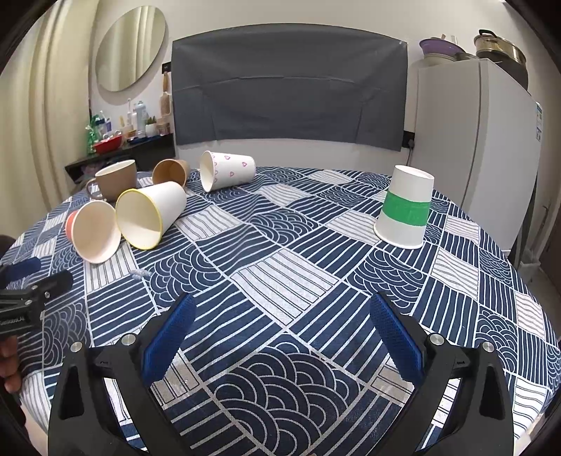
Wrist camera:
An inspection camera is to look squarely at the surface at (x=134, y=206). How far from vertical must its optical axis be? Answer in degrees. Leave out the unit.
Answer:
73
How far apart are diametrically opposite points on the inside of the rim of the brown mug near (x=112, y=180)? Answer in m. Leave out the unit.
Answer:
0.081
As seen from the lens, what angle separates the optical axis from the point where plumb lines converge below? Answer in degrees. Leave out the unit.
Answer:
59
